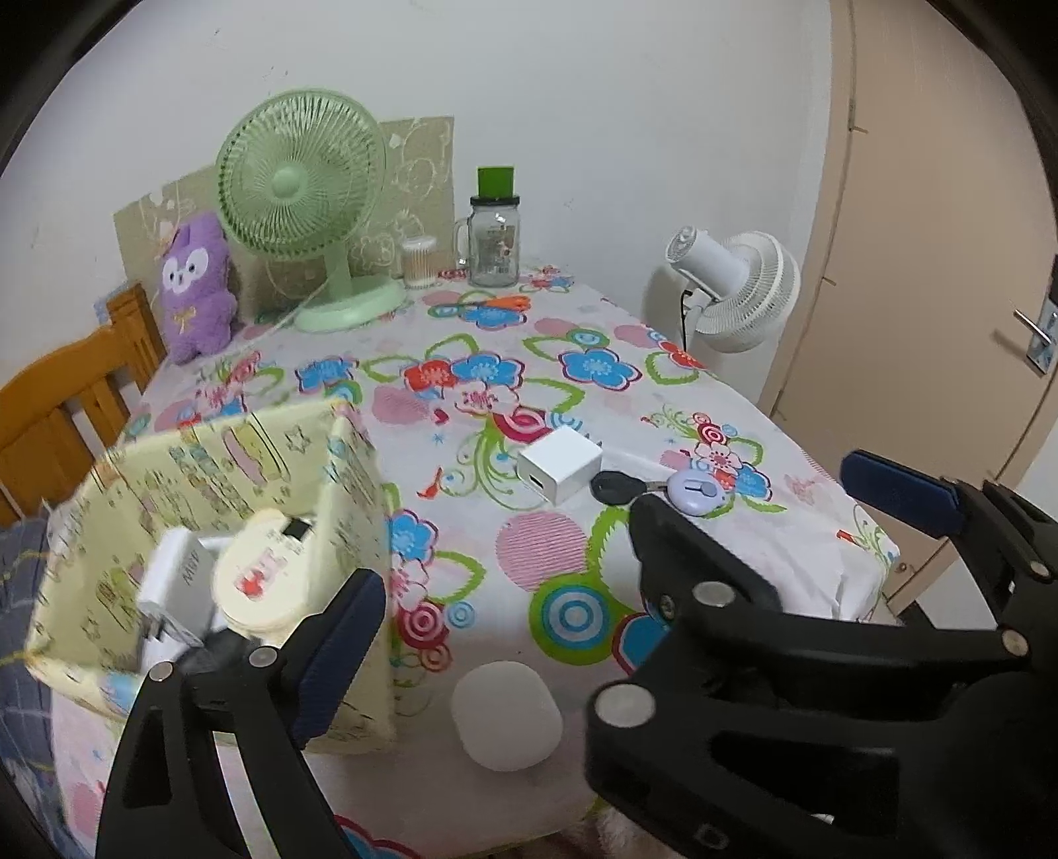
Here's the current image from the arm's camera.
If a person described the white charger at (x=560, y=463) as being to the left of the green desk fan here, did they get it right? No.
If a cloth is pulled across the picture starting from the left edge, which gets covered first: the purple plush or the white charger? The purple plush.
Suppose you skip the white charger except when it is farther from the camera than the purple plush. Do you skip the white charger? Yes.
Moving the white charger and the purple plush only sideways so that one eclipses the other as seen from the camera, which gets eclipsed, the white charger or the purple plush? The purple plush.
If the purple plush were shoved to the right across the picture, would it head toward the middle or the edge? The middle.
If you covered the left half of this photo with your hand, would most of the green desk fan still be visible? No.
